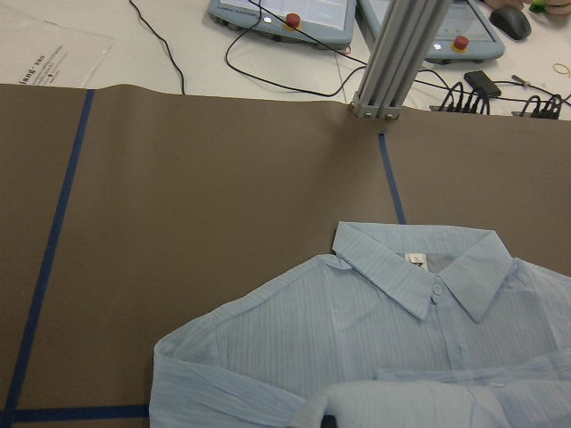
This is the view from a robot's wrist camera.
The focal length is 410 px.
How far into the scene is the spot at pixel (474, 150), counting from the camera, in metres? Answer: 0.606 m.
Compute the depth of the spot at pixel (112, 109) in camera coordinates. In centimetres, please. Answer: 54.4 cm.
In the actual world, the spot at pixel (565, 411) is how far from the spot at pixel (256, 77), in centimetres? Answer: 67.9 cm.
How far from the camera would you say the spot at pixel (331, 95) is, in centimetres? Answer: 78.7 cm.
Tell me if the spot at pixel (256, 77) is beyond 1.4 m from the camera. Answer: No.
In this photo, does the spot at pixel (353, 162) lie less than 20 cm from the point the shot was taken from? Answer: No.
